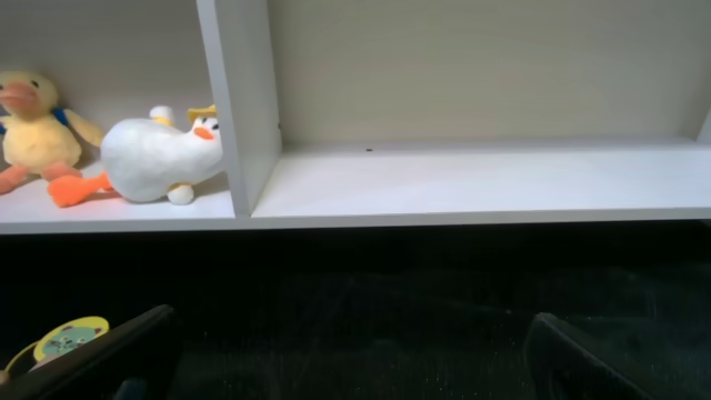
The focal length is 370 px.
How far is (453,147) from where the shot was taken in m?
0.457

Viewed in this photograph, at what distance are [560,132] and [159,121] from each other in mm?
479

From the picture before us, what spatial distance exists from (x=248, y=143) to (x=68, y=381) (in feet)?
0.888

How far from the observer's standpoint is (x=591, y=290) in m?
0.337

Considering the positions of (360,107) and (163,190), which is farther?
(360,107)

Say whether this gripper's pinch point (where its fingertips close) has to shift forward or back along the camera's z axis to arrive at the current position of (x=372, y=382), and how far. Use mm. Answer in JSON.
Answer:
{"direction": "forward", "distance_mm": 168}

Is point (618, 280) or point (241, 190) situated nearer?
point (241, 190)

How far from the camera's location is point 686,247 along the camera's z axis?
15.19 inches

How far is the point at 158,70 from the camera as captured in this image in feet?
1.371

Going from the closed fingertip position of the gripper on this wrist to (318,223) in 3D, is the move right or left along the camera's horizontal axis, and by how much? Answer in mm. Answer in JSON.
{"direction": "left", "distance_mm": 31}

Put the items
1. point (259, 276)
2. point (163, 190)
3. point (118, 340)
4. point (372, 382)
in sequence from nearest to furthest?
point (118, 340) → point (372, 382) → point (163, 190) → point (259, 276)

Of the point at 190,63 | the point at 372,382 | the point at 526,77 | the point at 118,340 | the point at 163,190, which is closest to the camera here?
the point at 118,340

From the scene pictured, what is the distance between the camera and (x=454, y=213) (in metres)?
0.319

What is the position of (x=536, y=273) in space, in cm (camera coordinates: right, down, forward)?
(18.1, 7.0, 36.0)

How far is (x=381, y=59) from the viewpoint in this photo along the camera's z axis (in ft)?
1.419

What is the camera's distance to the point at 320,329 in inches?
12.26

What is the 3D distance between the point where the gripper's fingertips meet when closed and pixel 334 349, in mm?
213

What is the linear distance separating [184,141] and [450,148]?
11.96 inches

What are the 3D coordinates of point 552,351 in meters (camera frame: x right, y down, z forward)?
(0.046, 0.035, 0.084)

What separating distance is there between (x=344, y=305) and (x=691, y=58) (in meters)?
0.509

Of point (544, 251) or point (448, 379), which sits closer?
point (448, 379)

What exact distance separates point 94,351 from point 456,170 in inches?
14.55

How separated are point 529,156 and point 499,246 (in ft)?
0.385

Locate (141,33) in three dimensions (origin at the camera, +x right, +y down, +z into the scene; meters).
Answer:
(-0.235, -0.188, 0.400)

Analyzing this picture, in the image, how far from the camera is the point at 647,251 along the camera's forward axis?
0.383 meters

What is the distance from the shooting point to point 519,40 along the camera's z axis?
427 millimetres

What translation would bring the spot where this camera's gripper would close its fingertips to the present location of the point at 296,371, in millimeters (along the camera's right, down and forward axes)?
(-44, 98, 177)
